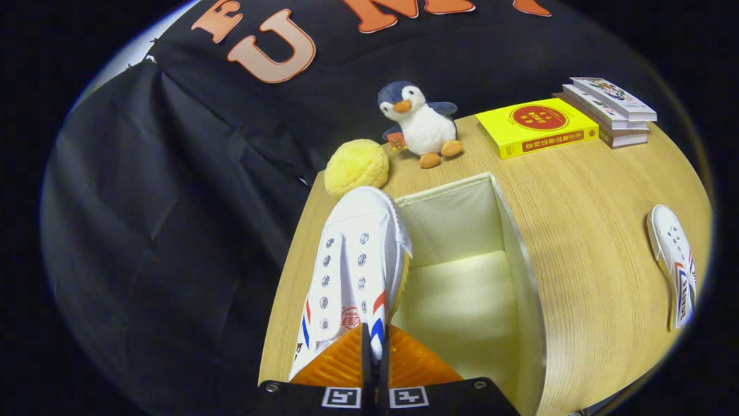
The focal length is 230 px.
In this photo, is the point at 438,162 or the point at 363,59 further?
the point at 363,59

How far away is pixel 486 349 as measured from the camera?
201 mm

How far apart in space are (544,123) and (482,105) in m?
0.283

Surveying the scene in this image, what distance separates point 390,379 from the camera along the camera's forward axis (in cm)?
7.2

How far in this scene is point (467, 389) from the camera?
0.171 ft

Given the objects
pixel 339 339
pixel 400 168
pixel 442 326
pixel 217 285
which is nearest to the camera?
pixel 339 339

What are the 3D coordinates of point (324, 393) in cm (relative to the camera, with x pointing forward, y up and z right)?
(5.5, -7.4, -1.7)

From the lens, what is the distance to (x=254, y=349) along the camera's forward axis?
0.626 metres

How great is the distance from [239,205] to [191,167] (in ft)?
0.916

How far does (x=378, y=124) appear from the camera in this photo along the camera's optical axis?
0.753 metres

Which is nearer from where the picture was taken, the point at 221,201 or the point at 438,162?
the point at 438,162

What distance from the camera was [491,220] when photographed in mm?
238

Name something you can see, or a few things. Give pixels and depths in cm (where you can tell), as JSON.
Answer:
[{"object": "yellow fuzzy ball", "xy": [356, 167], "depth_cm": 48.2}, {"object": "white canvas shoe", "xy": [353, 264], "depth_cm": 15.8}, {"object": "open white fabric storage box", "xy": [519, 264]}, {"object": "yellow book", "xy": [537, 128], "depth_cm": 36.7}, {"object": "plush penguin", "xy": [420, 124], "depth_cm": 45.5}, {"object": "wooden table", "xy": [593, 201]}]

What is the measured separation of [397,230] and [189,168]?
892 millimetres

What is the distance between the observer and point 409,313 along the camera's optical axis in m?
0.288

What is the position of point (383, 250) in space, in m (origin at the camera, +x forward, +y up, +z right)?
(0.147, -0.031, 0.009)

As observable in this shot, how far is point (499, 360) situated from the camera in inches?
7.09

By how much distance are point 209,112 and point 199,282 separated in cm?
73.7
